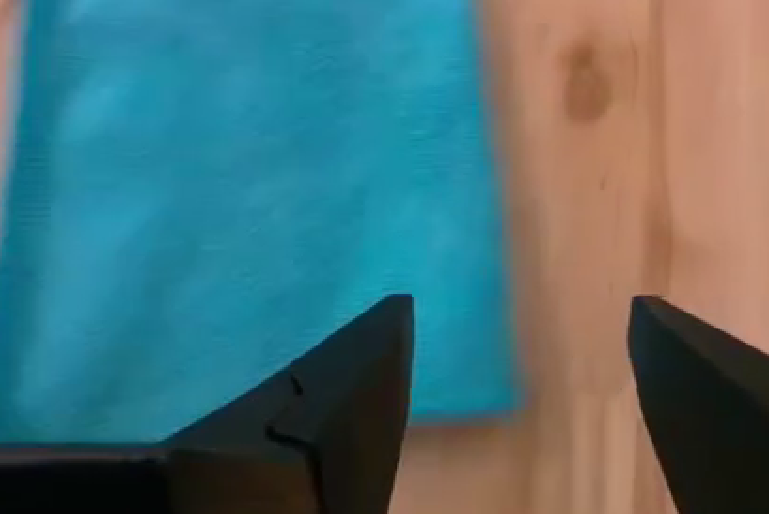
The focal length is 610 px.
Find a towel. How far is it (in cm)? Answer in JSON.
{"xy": [252, 185], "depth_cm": 18.7}
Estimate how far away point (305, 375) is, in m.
0.072
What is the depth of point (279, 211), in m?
0.186
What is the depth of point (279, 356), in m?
0.172
